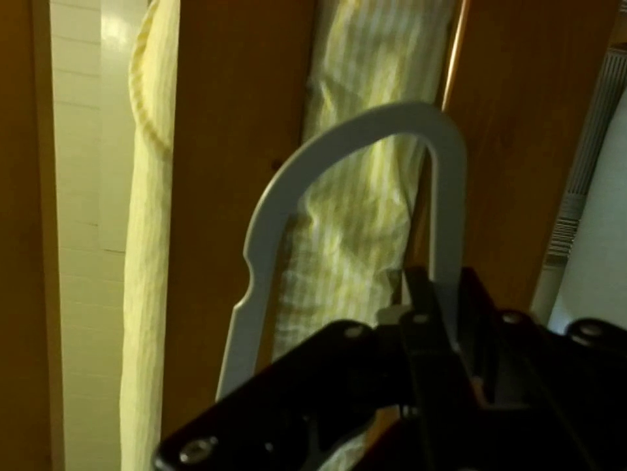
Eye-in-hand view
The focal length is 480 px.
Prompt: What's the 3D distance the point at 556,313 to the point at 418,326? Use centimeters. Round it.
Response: Looks like 144 centimeters.

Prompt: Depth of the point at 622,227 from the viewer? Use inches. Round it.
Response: I'd estimate 44 inches.

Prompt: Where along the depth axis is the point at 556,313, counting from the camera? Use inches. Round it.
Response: 54 inches from the camera.

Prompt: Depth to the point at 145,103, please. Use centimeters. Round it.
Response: Looks like 33 centimeters.

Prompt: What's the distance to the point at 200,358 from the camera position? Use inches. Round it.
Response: Estimated at 13 inches.

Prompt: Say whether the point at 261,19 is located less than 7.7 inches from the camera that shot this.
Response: No.

